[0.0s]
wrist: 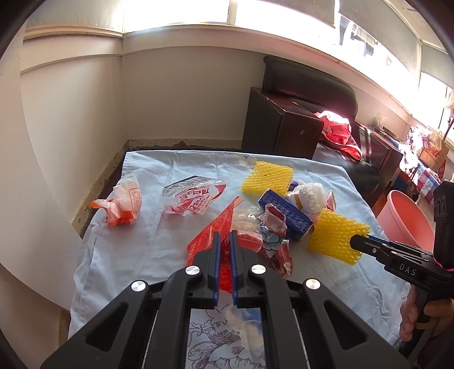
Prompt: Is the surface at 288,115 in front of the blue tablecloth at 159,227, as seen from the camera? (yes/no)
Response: no

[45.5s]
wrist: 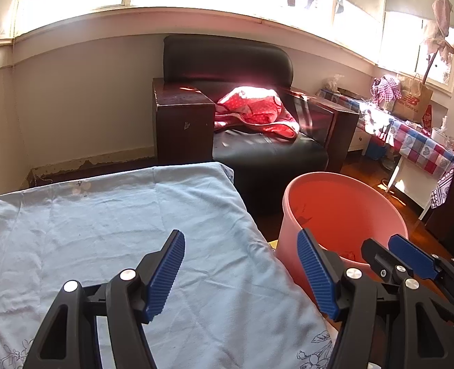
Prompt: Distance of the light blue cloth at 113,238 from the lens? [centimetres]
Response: 26.1

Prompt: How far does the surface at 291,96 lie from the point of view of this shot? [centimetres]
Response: 104.7

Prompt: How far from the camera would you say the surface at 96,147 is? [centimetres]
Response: 119.5

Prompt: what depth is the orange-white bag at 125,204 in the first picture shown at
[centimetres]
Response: 19.6

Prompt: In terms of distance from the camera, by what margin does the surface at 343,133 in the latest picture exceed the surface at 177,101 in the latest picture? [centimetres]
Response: 25.1

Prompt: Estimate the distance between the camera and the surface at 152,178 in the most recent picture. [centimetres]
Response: 36.8

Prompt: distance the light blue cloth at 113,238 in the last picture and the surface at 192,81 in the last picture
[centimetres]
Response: 95.6

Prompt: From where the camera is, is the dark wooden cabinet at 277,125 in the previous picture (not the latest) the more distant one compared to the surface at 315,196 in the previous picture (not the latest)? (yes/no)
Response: yes

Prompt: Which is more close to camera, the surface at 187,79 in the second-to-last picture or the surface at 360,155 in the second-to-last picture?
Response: surface at 360,155 in the second-to-last picture

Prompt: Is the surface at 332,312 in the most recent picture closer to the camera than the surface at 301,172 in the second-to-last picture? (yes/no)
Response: yes

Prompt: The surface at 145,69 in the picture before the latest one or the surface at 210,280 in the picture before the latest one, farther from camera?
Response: surface at 145,69 in the picture before the latest one

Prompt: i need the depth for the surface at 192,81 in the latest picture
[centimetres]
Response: 100.2

